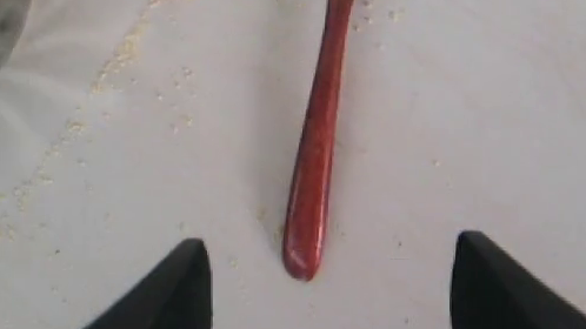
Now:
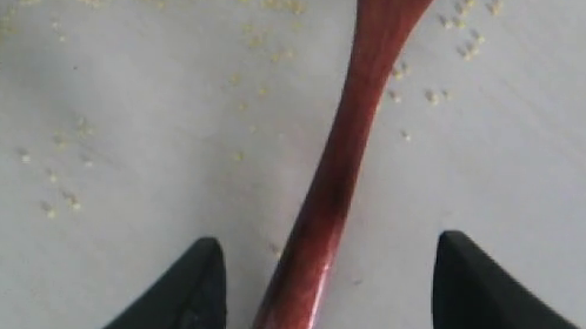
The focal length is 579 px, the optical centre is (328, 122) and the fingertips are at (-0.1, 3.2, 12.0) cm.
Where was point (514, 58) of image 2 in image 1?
out of view
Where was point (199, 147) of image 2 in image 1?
[254, 77]
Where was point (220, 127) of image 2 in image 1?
[265, 62]
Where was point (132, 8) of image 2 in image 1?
out of view
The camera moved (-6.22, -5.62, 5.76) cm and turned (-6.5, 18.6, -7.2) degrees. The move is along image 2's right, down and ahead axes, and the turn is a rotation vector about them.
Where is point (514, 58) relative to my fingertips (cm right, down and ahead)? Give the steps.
Same point in image 1: out of view, so can't triangulate
Estimated depth ~ 14.1 cm
Right of the camera = (x - centre x) * depth / focal length = (514 - 328) * 14.1 / 579 = 4.5 cm
Down from the camera = (y - centre y) * depth / focal length = (58 - 122) * 14.1 / 579 = -1.6 cm
From the fingertips = (right, down, depth) - fingertips = (4.5, -1.6, 14.1) - (-0.1, 3.2, 12.0) = (4.6, -4.8, 2.1) cm
Would closing now pinch that exact spot? no
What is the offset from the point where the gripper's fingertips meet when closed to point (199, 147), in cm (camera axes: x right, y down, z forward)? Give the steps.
Same point in image 1: (254, 77)
Lens distortion: small
Without the rotation = (254, 77) rotated by (6.5, -18.6, 7.2) degrees = (56, -21)
Parallax in y = -21 - 147 = -168 px
Pixels from centre = -21 - 122 = -143 px
Depth = (focal length * move down - pixels from centre * move ahead) / parallax = (579 * (-5.62) - (-143) * 5.76) / (-168) = (-3253.98 - (-823.68)) / (-168) = -2430.3 / (-168) = 14.5 cm
Right of the camera = (x - centre x) * depth / focal length = (199 - 328) * 14.5 / 579 = -3.2 cm
Down from the camera = (y - centre y) * depth / focal length = (147 - 122) * 14.5 / 579 = 0.6 cm
From the fingertips = (right, down, depth) - fingertips = (-3.2, 0.6, 14.5) - (-0.1, 3.2, 12.0) = (-3.1, -2.6, 2.5) cm
Would closing now pinch that exact spot? no
